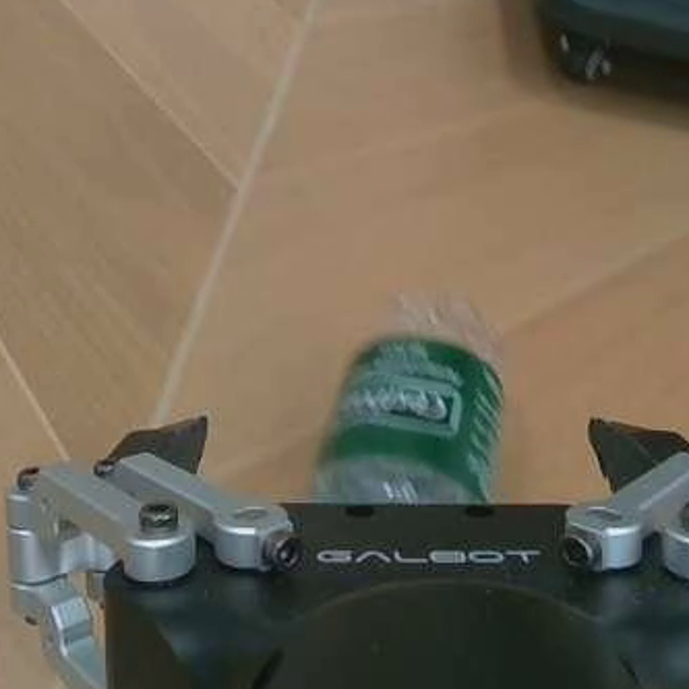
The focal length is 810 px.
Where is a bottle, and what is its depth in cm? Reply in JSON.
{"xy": [418, 408], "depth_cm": 26.1}
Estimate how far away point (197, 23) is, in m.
0.54
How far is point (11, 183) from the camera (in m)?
0.39
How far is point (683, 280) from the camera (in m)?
0.44
